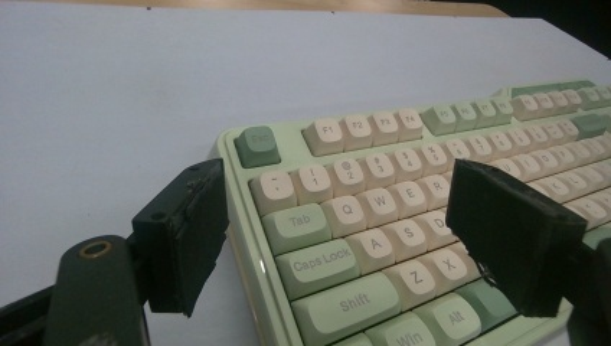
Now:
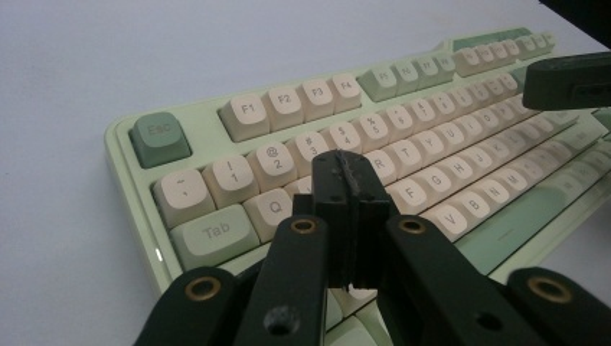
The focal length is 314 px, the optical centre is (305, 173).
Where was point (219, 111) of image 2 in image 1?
[303, 131]
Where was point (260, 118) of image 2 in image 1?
[337, 138]
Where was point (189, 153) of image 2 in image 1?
[278, 161]
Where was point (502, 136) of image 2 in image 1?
[562, 176]
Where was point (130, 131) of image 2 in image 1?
[235, 140]
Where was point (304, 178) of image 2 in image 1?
[371, 190]
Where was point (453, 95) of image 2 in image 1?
[510, 135]
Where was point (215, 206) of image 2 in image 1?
[297, 203]
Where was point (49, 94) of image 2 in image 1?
[170, 111]
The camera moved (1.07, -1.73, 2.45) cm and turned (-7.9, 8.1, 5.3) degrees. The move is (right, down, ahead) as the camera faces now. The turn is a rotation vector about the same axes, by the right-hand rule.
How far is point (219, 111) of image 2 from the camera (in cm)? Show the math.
Match in image 1: (303, 131)
Lens distortion: small
Corrected for the turn = (303, 131) rotated by (7.9, -8.1, -5.3) degrees = (251, 87)
Disparity in x = 251 - 219 = 32 px
Pixels from centre = 251 - 305 = -54 px
Depth = (focal length * move right - pixels from centre * move ahead) / disparity = (314 * 1.07 - (-54) * 2.45) / 32 = (335.98 - (-132.3)) / 32 = 468.28 / 32 = 14.6 cm
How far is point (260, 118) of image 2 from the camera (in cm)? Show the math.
Match in image 1: (337, 138)
Lens distortion: small
Corrected for the turn = (337, 138) rotated by (7.9, -8.1, -5.3) degrees = (287, 93)
Disparity in x = 287 - 260 = 27 px
Pixels from centre = 287 - 305 = -18 px
Depth = (focal length * move right - pixels from centre * move ahead) / disparity = (314 * 1.07 - (-18) * 2.45) / 27 = (335.98 - (-44.1)) / 27 = 380.08 / 27 = 14.1 cm
